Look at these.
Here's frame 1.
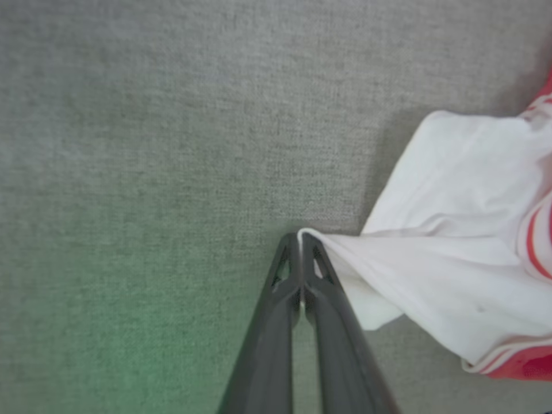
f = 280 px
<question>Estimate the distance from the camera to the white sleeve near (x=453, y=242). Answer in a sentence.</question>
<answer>The camera is 0.123 meters from the white sleeve near (x=453, y=242).</answer>
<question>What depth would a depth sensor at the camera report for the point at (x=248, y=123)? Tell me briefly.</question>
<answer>Roughly 0.104 meters.</answer>
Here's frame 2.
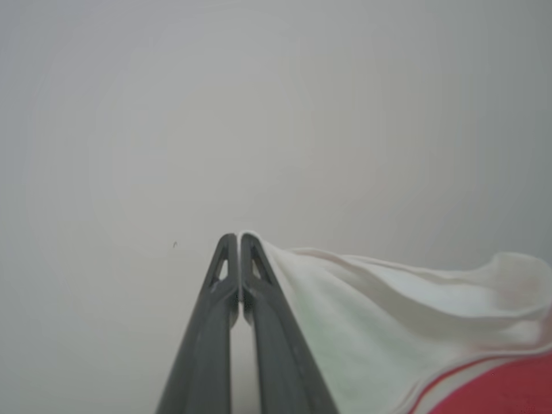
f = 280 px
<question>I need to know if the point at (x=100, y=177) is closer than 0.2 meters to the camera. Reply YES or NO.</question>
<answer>NO.</answer>
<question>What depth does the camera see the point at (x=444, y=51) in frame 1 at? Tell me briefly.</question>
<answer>About 0.107 meters from the camera.</answer>
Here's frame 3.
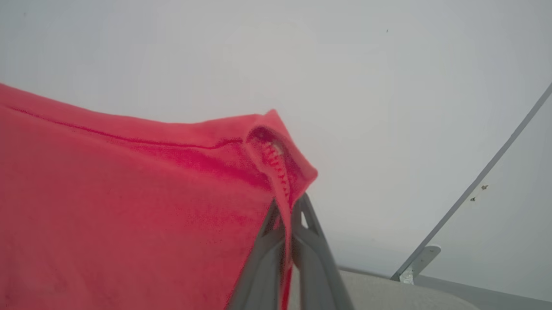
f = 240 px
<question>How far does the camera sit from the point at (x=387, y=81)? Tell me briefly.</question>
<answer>Somewhere near 0.331 meters.</answer>
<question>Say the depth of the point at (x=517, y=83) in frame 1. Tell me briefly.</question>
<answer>Depth: 0.112 meters.</answer>
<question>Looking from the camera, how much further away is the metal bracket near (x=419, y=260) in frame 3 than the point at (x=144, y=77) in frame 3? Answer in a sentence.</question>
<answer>I'd say 0.233 meters.</answer>
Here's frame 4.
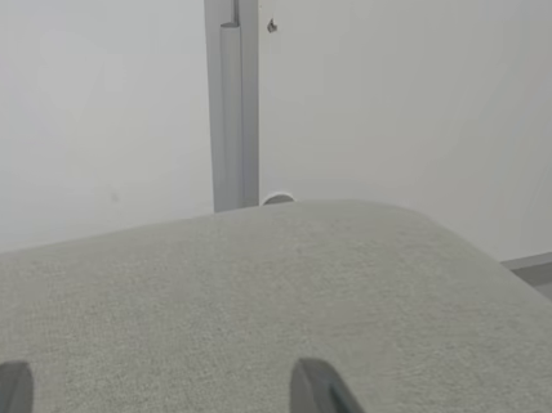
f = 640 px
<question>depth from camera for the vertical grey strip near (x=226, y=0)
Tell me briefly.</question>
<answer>0.623 meters or so.</answer>
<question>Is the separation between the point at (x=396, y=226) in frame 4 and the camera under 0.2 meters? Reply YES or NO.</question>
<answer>NO.</answer>
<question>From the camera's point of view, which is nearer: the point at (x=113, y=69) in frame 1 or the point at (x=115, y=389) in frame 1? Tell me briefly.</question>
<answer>The point at (x=113, y=69) in frame 1.</answer>
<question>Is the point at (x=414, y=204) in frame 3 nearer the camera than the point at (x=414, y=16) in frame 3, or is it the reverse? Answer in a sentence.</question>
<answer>The nearer one is the point at (x=414, y=16) in frame 3.</answer>
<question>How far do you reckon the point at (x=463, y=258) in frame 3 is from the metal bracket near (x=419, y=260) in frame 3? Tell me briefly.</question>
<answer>Close to 0.120 meters.</answer>
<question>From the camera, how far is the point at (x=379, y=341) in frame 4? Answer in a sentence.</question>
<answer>I'd say 0.338 meters.</answer>
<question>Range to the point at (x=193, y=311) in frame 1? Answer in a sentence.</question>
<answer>The camera is 0.114 meters from the point at (x=193, y=311) in frame 1.</answer>
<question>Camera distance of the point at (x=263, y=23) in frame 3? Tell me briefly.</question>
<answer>Around 0.312 meters.</answer>
